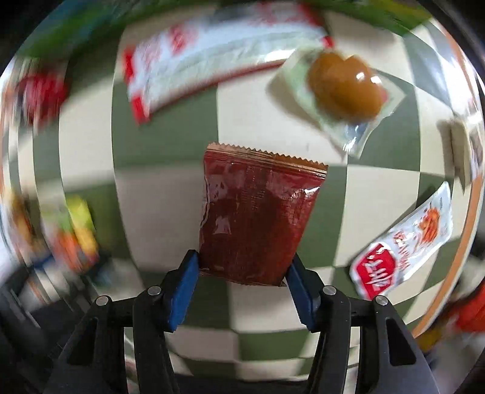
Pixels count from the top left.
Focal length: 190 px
Looking at the picture, what's the actual width of the dark red pouch?
[A] 5.8 centimeters [B] 4.0 centimeters
[A]
How far away does the dark red pouch sit from the point where this was shot?
[A] 4.7 centimeters [B] 10.0 centimeters
[B]
